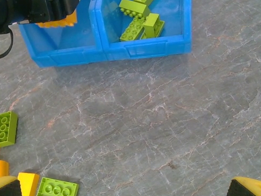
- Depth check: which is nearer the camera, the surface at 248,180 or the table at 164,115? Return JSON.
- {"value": "surface at 248,180"}
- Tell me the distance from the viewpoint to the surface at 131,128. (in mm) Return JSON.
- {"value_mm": 353}
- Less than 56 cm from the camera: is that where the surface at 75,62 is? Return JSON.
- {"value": true}
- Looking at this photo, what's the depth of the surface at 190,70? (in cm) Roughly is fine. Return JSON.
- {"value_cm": 38}
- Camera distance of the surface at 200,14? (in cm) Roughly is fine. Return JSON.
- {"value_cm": 44}
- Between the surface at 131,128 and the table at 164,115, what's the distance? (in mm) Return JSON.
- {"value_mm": 59}
